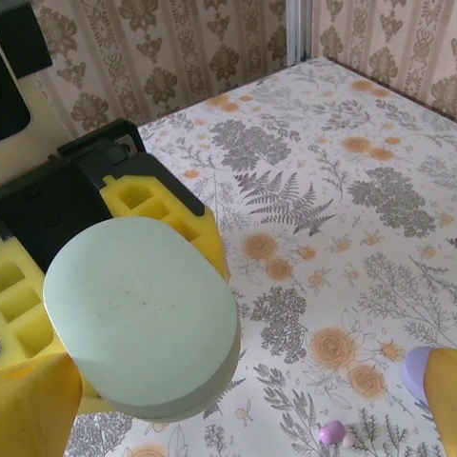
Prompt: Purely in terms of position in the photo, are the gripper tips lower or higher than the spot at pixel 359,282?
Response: lower

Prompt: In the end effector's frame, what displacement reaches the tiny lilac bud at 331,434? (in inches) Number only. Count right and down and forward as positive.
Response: (2.6, 7.9, 5.0)

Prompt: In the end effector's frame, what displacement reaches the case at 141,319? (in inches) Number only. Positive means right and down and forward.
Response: (-1.1, -0.5, 0.1)

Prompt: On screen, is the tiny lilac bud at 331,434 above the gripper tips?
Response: no

